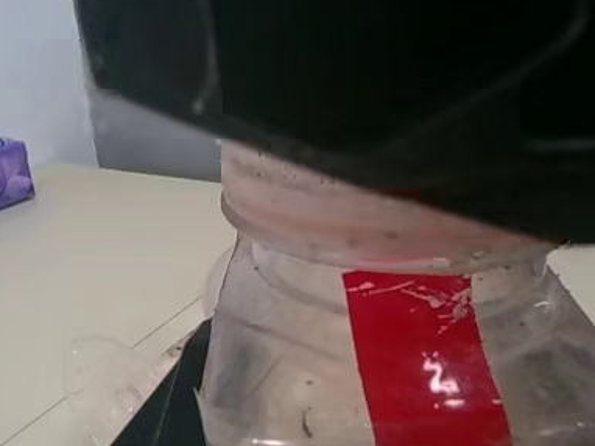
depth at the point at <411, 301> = 5.7 cm
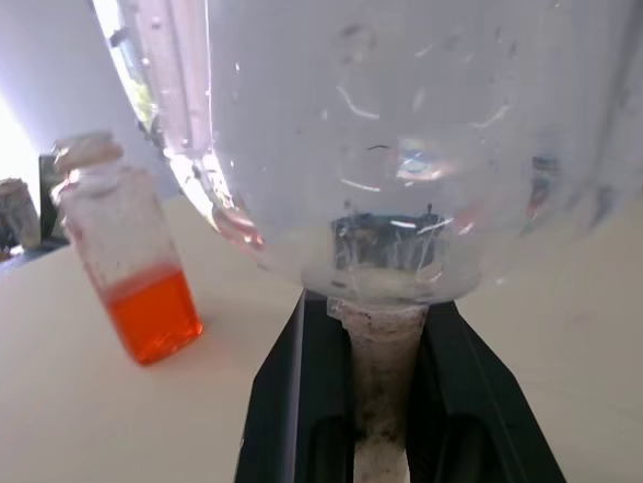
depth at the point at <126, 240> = 29.0 cm
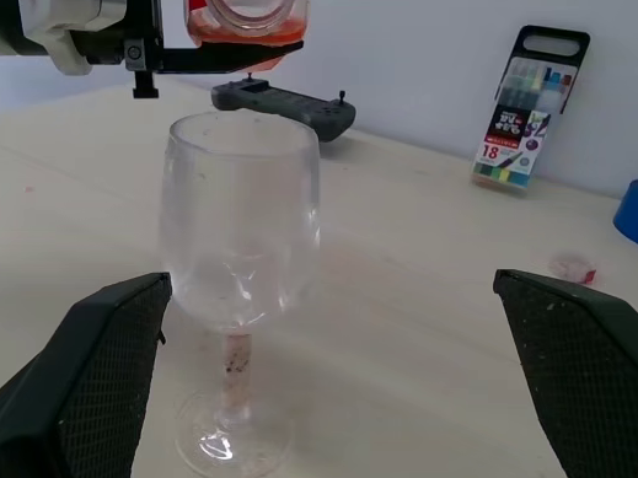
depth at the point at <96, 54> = 24.1 cm
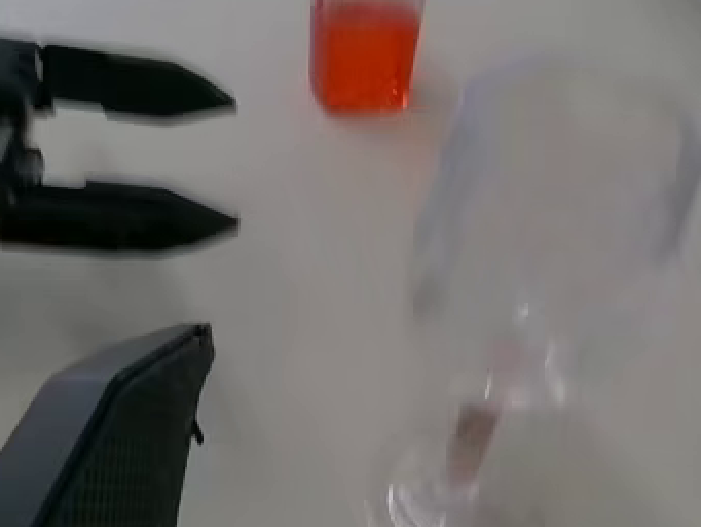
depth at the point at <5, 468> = 6.8 cm
